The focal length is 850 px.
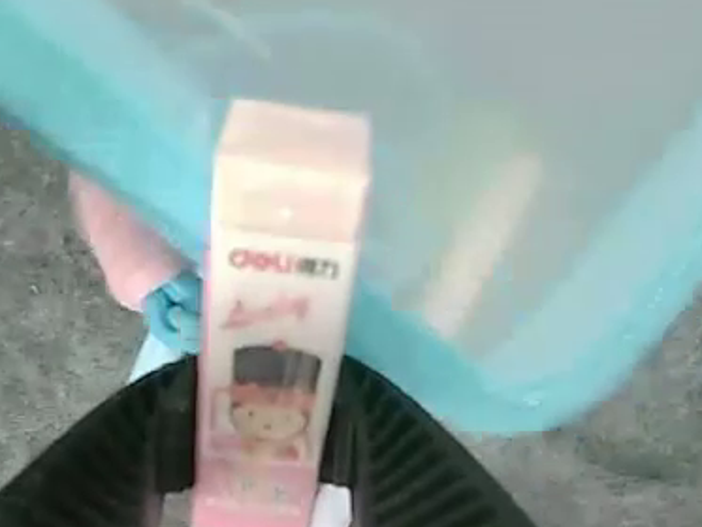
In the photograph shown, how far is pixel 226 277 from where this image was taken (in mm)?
107

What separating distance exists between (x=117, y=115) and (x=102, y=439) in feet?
0.14

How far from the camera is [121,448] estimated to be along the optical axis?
108 millimetres

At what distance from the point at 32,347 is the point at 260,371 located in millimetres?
137

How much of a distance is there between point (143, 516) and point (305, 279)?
34 mm

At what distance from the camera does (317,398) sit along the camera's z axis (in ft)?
0.38

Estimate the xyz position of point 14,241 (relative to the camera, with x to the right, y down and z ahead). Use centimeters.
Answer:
(-8.6, -0.6, 21.4)

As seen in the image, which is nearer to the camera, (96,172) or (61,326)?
(96,172)

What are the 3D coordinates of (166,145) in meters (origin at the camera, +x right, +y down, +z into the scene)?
(-0.026, -0.017, 0.119)

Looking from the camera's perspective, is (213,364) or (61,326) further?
(61,326)

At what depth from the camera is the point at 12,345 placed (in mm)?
228

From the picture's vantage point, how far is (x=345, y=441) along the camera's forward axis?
12.1 centimetres

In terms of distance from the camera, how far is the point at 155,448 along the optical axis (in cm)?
11.0

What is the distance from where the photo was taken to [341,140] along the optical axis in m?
0.10

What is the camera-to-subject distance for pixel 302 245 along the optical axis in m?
0.10

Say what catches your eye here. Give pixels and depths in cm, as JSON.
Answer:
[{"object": "pink eraser box", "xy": [273, 345], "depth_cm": 11.2}]
